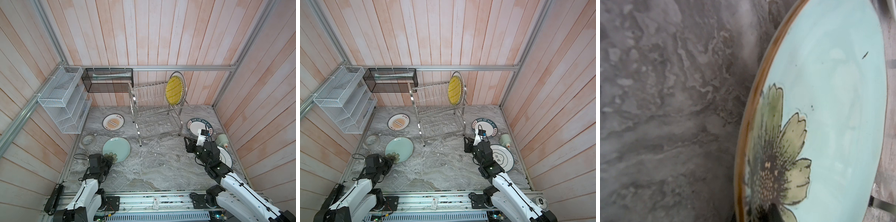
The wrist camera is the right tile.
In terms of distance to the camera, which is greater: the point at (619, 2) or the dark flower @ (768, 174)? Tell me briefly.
The dark flower @ (768, 174), I'd say.
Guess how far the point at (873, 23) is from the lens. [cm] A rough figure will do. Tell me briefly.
Roughly 13 cm.
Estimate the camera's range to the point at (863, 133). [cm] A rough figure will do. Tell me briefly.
It's roughly 17 cm from the lens.
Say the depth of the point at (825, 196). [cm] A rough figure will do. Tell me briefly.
The depth is 14 cm.
